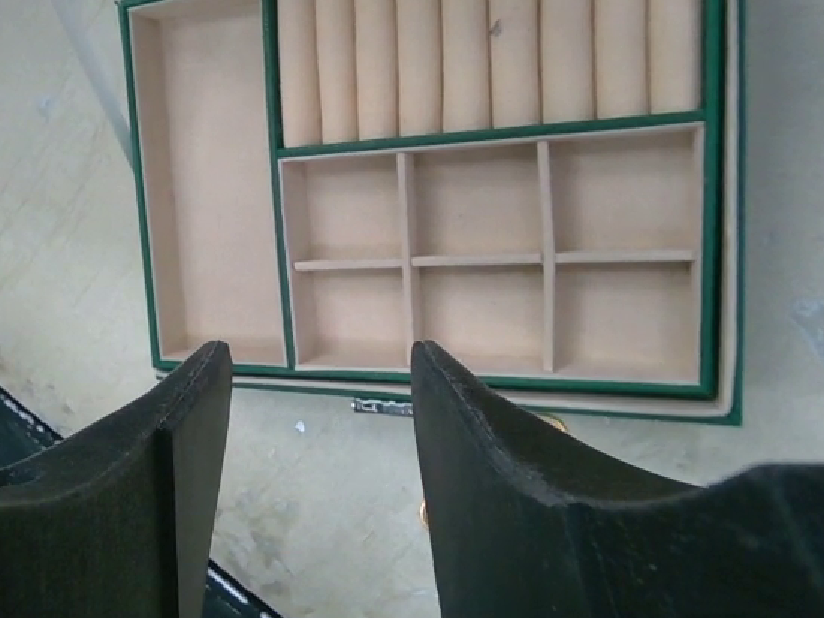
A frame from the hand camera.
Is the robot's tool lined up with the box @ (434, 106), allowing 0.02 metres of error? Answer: no
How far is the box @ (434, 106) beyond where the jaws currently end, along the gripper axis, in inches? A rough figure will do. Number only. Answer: 5
